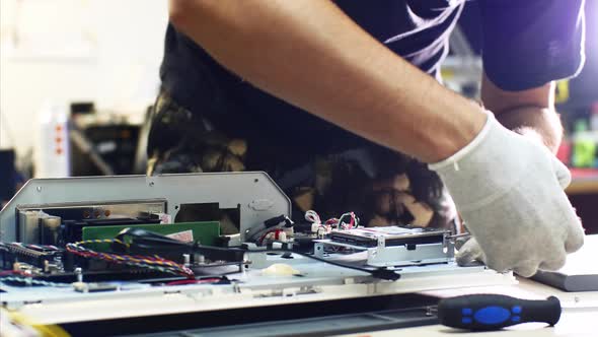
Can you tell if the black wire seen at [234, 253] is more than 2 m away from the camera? No
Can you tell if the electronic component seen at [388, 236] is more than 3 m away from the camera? No
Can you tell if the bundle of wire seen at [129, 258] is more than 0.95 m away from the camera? Yes
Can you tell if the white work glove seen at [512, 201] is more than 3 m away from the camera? No
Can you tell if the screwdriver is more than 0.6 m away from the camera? Yes
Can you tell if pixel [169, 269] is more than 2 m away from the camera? No
